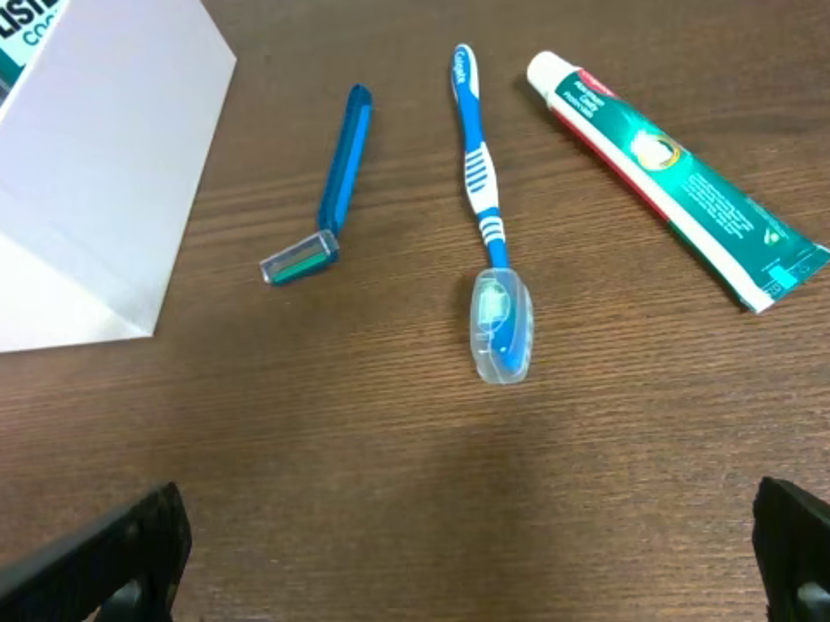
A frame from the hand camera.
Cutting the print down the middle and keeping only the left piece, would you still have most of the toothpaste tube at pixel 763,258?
No.
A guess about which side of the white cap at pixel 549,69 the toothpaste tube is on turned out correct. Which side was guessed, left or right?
Right.
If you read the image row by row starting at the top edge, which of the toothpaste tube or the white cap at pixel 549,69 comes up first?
The white cap.
